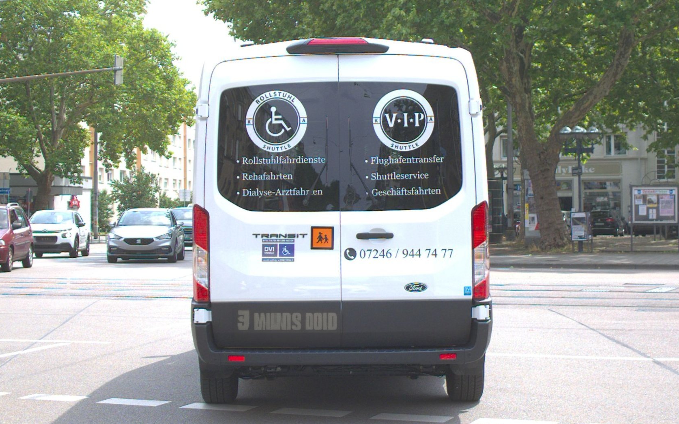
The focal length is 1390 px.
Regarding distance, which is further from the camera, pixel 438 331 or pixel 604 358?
pixel 604 358

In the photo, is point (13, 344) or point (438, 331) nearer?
point (438, 331)

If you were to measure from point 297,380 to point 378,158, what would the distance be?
1.73 metres

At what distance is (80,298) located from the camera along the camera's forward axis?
20534 mm

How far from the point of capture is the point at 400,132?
337 inches

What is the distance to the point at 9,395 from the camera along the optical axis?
10652mm

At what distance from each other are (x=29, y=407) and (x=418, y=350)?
3.19 metres

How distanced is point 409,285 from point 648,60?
45813mm

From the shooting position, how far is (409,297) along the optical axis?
857cm

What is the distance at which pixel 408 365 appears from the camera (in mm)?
8502

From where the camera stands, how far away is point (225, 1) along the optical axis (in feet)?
143

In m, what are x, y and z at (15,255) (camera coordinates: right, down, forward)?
(-6.99, 0.95, 29.90)

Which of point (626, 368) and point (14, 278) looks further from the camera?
point (14, 278)

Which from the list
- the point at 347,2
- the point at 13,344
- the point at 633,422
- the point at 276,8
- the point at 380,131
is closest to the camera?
the point at 380,131

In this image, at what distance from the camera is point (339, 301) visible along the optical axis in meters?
8.54

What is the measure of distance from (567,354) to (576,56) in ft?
127

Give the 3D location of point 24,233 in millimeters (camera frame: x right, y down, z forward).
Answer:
(-6899, 465, 30354)

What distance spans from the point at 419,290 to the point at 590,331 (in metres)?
6.84

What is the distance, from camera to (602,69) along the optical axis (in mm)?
51372

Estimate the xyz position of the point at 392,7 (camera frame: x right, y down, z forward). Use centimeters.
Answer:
(146, -563, 3851)

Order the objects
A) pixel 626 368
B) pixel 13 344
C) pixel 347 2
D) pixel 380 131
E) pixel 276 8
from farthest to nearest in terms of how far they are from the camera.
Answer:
pixel 276 8 → pixel 347 2 → pixel 13 344 → pixel 626 368 → pixel 380 131

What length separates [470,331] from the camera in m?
8.59

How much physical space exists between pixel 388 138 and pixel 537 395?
2768mm
